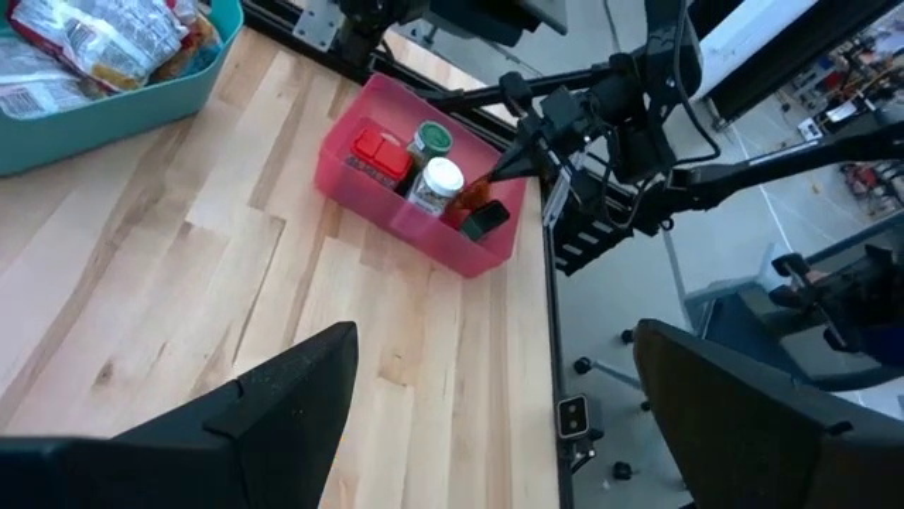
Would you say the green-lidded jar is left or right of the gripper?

It's left for the green-lidded jar.

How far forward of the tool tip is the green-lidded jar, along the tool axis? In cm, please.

Something like 43.4 cm.

